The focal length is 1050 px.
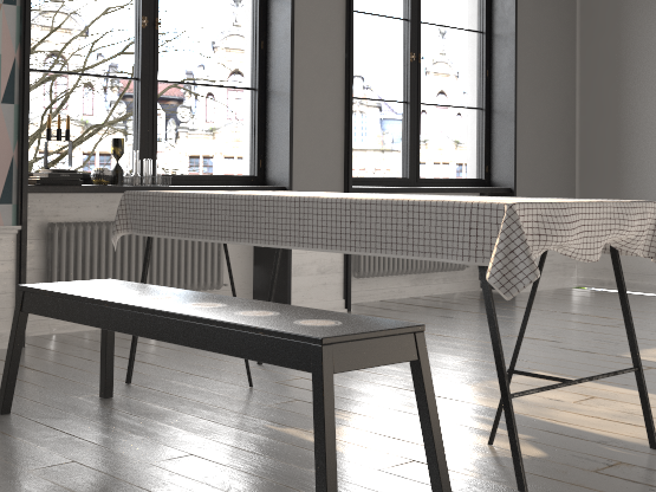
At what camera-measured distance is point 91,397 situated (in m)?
4.01

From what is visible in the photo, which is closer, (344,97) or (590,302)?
(344,97)

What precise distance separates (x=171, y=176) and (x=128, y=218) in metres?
1.83

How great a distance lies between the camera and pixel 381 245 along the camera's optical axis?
10.5 feet

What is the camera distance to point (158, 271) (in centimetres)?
598

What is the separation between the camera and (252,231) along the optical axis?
3.63m

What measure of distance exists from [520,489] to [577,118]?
6.07 m

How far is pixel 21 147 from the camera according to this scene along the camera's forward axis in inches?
199

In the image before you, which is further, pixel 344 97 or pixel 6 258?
pixel 344 97

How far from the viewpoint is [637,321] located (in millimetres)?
6556

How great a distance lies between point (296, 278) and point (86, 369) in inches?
81.8

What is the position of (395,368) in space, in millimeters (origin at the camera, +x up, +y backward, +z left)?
(-542, -4765, -298)

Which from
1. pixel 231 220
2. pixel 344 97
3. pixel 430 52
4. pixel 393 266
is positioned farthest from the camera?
pixel 430 52

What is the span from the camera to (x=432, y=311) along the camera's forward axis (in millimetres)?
6822

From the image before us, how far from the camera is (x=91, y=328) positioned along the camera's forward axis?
226 inches

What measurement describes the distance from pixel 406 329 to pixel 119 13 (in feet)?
133

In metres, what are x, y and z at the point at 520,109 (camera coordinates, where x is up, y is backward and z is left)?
(1.05, -8.02, -1.47)

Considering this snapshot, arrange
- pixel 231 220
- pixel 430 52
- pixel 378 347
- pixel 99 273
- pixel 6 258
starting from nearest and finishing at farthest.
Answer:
pixel 378 347
pixel 231 220
pixel 6 258
pixel 99 273
pixel 430 52

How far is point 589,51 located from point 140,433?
6082mm

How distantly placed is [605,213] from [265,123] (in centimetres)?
353

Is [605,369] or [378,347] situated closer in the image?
[378,347]

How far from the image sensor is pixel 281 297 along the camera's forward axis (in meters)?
6.40

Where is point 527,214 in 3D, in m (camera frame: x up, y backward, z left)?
(0.09, -2.92, -0.55)
